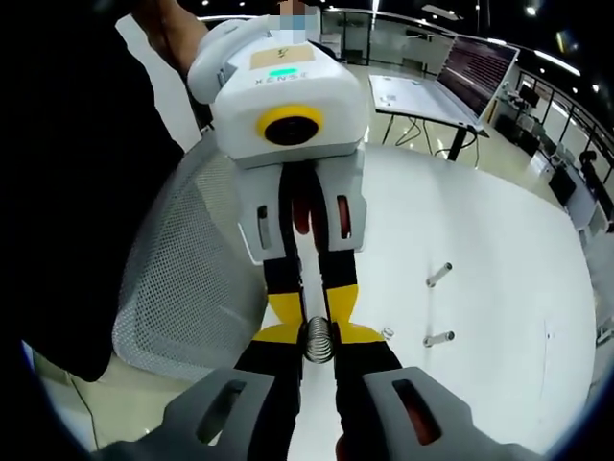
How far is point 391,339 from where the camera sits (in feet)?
0.748

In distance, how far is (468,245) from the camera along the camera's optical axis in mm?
303

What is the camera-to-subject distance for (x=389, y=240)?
12.45 inches

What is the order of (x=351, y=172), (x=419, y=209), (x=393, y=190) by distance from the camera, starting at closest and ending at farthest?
(x=351, y=172)
(x=419, y=209)
(x=393, y=190)

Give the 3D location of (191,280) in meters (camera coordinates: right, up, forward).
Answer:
(-0.145, -0.055, 0.202)

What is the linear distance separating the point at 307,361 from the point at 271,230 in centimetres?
18.7

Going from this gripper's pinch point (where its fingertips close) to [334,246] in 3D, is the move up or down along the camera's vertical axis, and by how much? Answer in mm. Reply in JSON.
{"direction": "up", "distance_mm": 54}

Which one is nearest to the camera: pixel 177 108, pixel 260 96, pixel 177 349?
pixel 260 96

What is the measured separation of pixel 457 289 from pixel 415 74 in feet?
18.587

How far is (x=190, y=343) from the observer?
16.4 centimetres

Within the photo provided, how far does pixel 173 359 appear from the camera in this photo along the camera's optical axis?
13.1cm

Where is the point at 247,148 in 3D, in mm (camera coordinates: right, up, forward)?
(-32, 41, 88)

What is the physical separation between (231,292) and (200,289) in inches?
2.10

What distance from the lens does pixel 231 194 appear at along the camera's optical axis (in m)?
0.279

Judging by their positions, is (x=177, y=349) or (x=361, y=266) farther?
(x=361, y=266)

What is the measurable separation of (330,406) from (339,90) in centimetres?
28.8

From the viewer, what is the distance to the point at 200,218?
230 millimetres

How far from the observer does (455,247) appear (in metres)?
0.302

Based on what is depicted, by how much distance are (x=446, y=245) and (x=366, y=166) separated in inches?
9.50

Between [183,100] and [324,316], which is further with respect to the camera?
[183,100]

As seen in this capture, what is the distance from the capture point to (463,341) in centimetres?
20.9

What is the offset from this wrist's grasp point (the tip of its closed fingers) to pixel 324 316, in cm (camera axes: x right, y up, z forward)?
(0.8, -4.6, 12.6)

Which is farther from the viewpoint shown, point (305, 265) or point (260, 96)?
point (305, 265)

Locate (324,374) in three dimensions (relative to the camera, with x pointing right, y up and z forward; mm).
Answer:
(12, -172, 207)

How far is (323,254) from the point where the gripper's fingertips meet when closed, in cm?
5.0

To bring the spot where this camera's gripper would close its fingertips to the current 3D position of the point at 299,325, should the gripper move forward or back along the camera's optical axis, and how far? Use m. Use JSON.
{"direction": "back", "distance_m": 0.020}

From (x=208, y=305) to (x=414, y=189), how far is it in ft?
1.388
